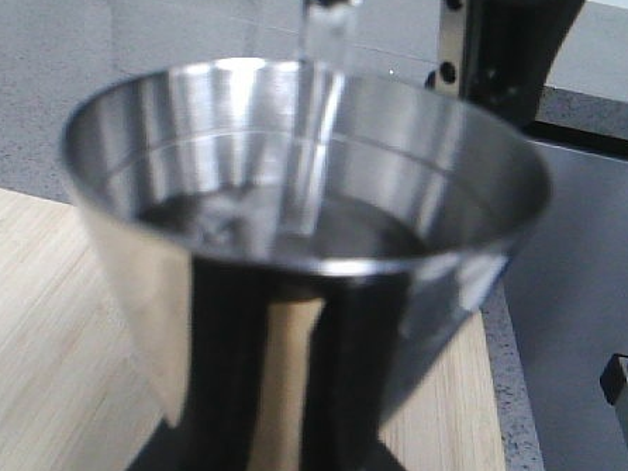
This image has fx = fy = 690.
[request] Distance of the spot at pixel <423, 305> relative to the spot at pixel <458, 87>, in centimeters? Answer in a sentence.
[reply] The straight-line distance between the spot at pixel <458, 87> and the spot at pixel <423, 305> is 9.0 centimeters.
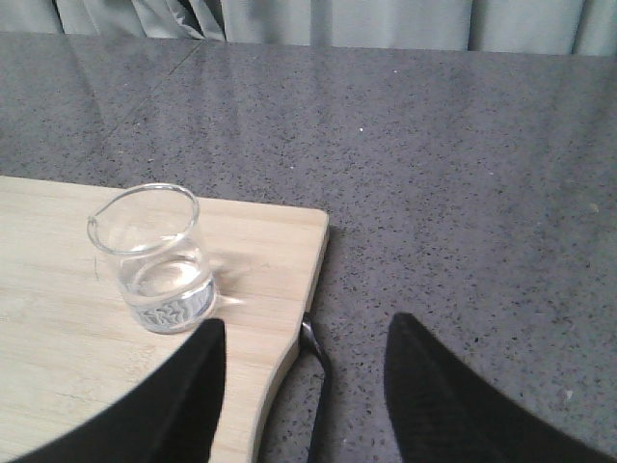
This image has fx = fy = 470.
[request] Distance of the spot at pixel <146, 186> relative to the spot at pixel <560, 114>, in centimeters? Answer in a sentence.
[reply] The straight-line distance between the spot at pixel <560, 114> and the spot at pixel <146, 186> is 37.1 centimeters.
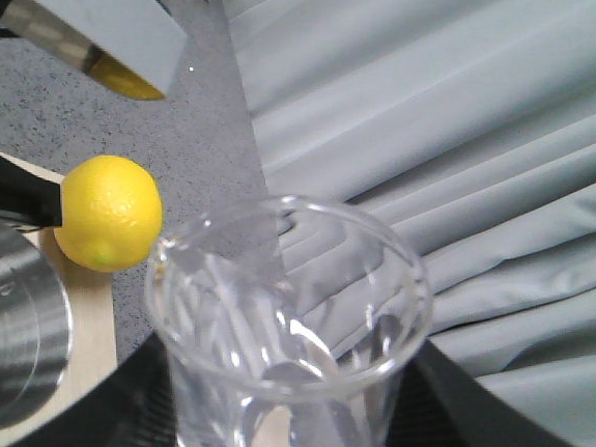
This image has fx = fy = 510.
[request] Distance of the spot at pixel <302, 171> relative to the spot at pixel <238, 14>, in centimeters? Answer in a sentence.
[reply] The straight-line distance between the spot at pixel <238, 14> and the spot at pixel <302, 171> is 30.5 centimeters.
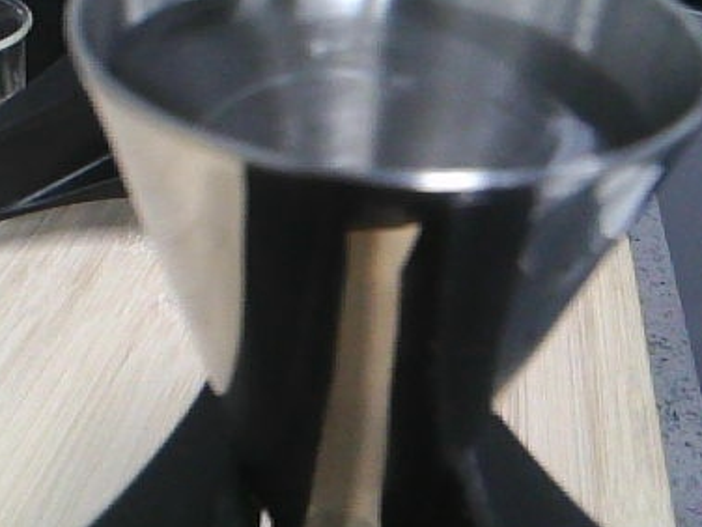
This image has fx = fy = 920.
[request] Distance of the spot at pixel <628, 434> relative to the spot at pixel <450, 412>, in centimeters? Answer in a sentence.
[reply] The straight-line distance between the spot at pixel <450, 412> and the spot at pixel <628, 434> is 21.2 centimeters.
